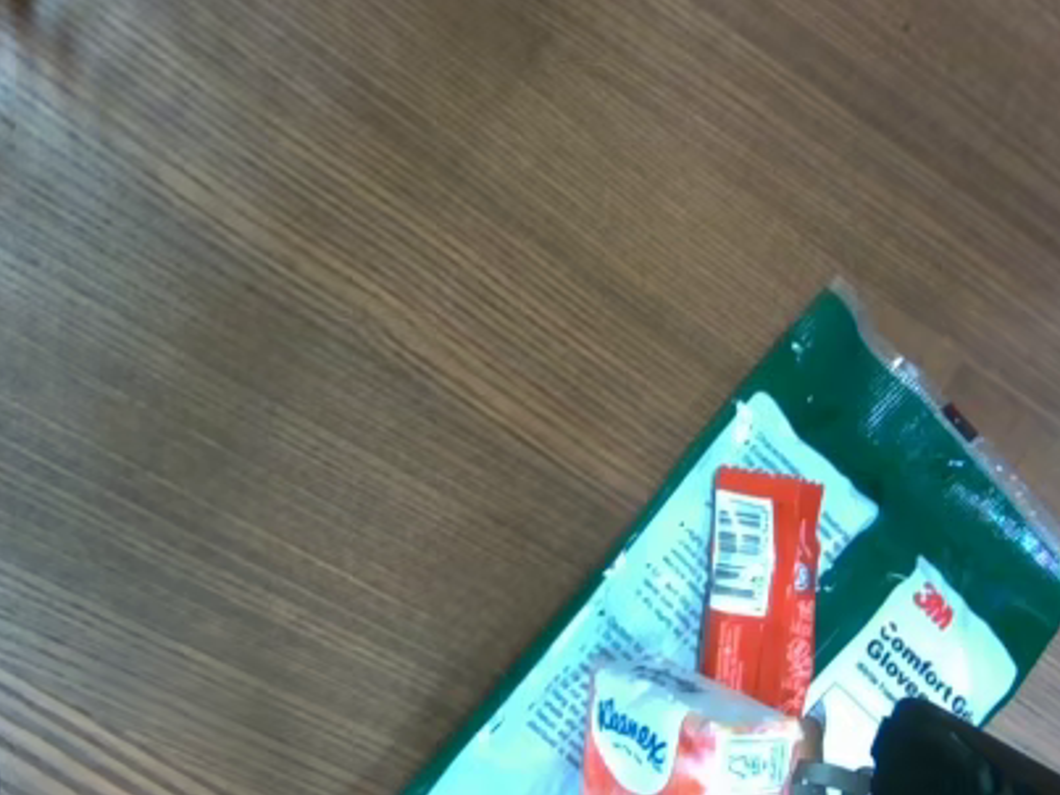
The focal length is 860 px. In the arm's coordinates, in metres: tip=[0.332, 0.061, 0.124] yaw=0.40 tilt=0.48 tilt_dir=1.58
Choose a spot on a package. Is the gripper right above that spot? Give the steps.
Package: pixel (690, 748)
Going straight down, the gripper lands at: (335, 568)
Error right in the image ≈ 0.074 m
Error up in the image ≈ -0.033 m
Image right, in the arm's axes = (cos(yaw), sin(yaw)) = (cos(0.40), sin(0.40)) = (0.921, 0.389)
Image up, in the arm's axes = (-sin(yaw), cos(yaw)) = (-0.389, 0.921)
Move = error right × image right + error up × image up = 0.074 × (0.921, 0.389) + (-0.033) × (-0.389, 0.921) = (0.081, -0.002) m
New position = tip + move = (0.332, 0.061) + (0.081, -0.002) = (0.413, 0.059) m
Distance to move = √(0.081² + (-0.002)²) = 0.081 m
Lined up (within 0.02 m)? 0.081 ≥ 0.02, so no
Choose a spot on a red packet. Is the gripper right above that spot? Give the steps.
Red packet: pixel (766, 504)
Going straight down, the gripper lands at: (335, 568)
Error right in the image ≈ 0.115 m
Error up in the image ≈ 0.018 m
Image right, in the arm's axes = (cos(yaw), sin(yaw)) = (cos(0.40), sin(0.40)) = (0.921, 0.389)
Image up, in the arm's axes = (-sin(yaw), cos(yaw)) = (-0.389, 0.921)
Move = error right × image right + error up × image up = 0.115 × (0.921, 0.389) + 0.018 × (-0.389, 0.921) = (0.099, 0.061) m
New position = tip + move = (0.332, 0.061) + (0.099, 0.061) = (0.431, 0.122) m
Distance to move = √(0.099² + 0.061²) = 0.116 m
Lined up (within 0.02 m)? 0.116 ≥ 0.02, so no
